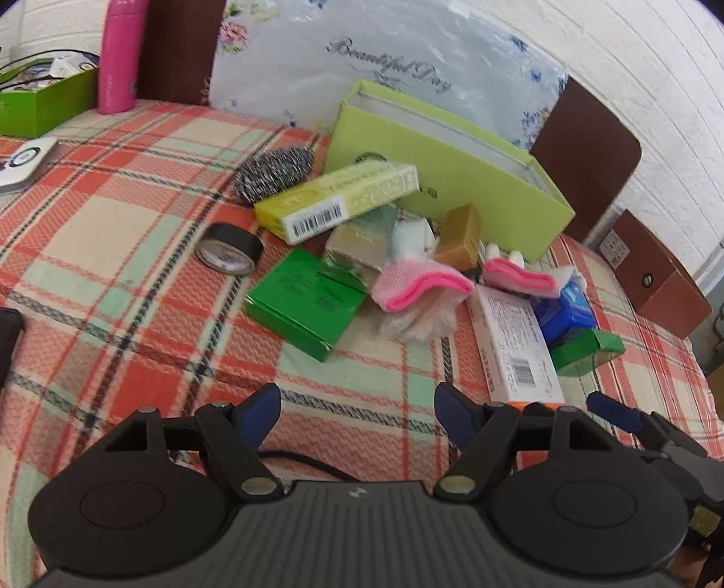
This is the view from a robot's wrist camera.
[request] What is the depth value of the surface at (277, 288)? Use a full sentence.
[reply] Relative to the camera, the surface at (277, 288) sits at a depth of 20.3 cm.
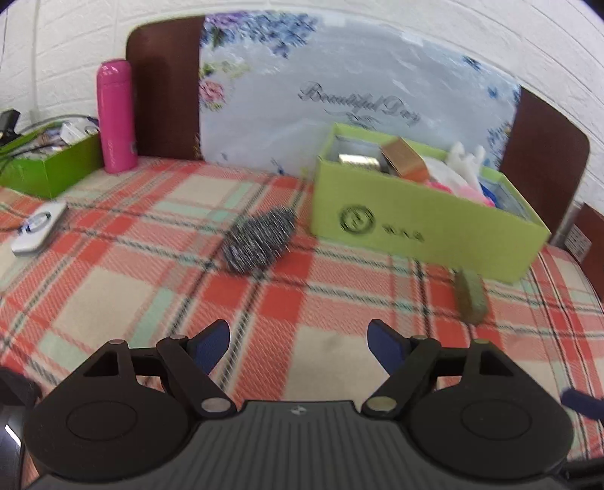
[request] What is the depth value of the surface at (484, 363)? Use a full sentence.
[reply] Relative to the camera, the surface at (484, 363) sits at a depth of 7.8 cm.
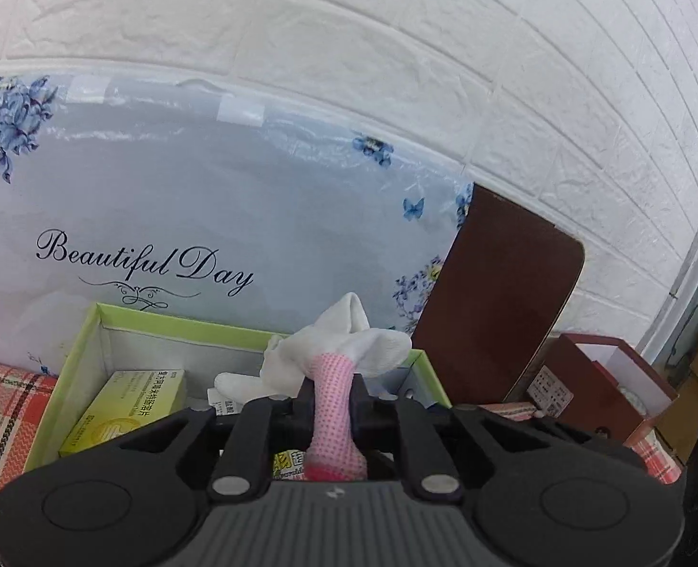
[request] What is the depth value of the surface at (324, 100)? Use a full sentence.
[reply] Relative to the camera, the surface at (324, 100) sits at a depth of 22.6 cm.
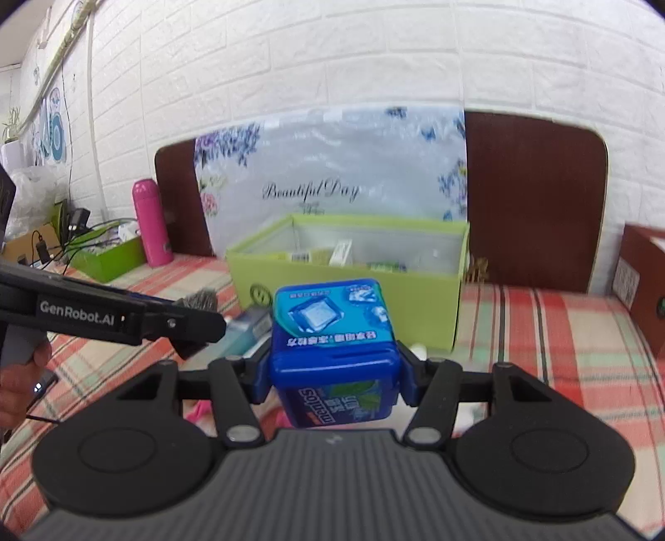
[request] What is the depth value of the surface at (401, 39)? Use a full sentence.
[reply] Relative to the camera, the surface at (401, 39) sits at a depth of 34.3 cm.
